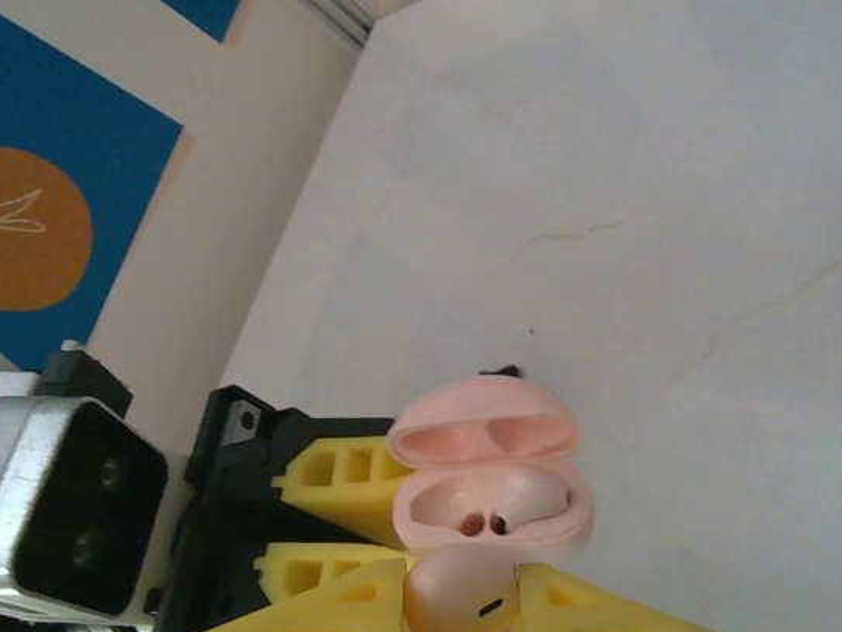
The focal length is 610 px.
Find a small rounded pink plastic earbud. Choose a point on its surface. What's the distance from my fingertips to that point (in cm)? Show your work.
Where the fingertips would meet: pixel (465, 593), depth ≈ 9.4 cm
Small rounded pink plastic earbud: pixel (462, 589), depth ≈ 7.8 cm
Forward = object depth - fingertip depth = 7.8 - 9.4 = -1.6 cm
Right of the fingertips ≈ -0.1 cm
Down from the fingertips ≈ -0.6 cm
Straight-line distance = sqrt(forward^2 + right^2 + down^2) = sqrt((-1.6)^2 + (-0.1)^2 + (-0.6)^2) = 1.7 cm
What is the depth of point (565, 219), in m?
0.404
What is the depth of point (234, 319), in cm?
77.4
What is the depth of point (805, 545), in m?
0.245
